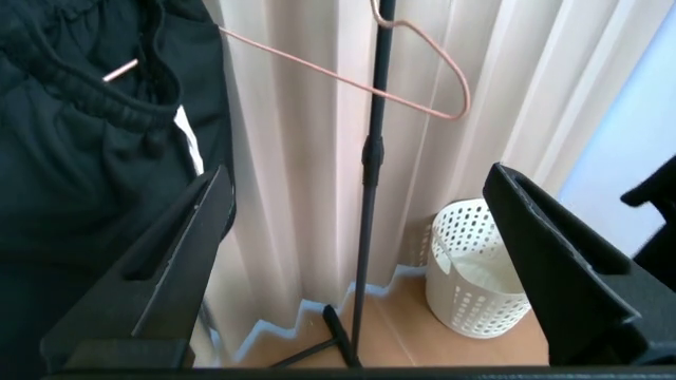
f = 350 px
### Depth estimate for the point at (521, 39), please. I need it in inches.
32.8 in from the camera.

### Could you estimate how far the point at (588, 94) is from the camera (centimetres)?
107.6 cm from the camera.

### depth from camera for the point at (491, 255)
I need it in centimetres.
I'd estimate 133.1 cm.

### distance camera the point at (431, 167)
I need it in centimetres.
Looks like 102.2 cm.

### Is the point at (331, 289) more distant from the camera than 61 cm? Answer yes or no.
Yes

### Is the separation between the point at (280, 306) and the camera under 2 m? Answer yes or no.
Yes

